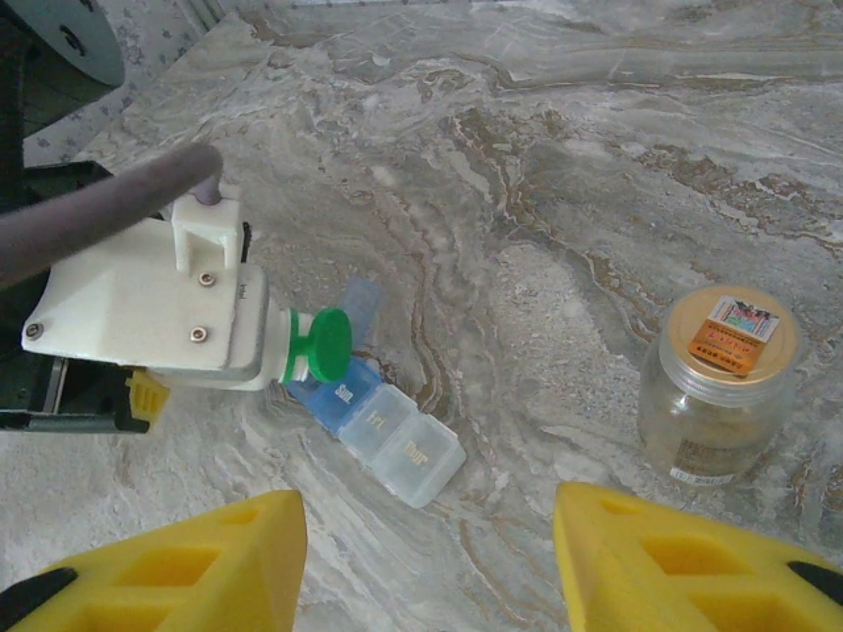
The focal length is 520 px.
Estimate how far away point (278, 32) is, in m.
0.635
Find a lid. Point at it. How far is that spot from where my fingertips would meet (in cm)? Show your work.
Where the fingertips would meet: pixel (429, 511), depth ≈ 9.3 cm
Lid: pixel (704, 381), depth ≈ 16.0 cm
Ahead = object depth − fingertip depth = 16.0 − 9.3 = 6.7 cm
Right of the fingertips ≈ 8.7 cm
Down from the fingertips ≈ -1.5 cm
Straight-line distance = √(ahead² + right² + down²) = √(6.7² + 8.7² + (-1.5)²) = 11.1 cm
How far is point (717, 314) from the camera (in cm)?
16.7
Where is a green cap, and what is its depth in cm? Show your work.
Location: (326, 348)
Edges: (318, 314), (318, 379)
Size in pixels = 379 − 314 = 65 px
Real size ≈ 3.3 cm
Distance = focal length × real size / size in pixels = 520 × 3.3 / 65 = 26.4 cm
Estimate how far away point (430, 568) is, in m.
0.241
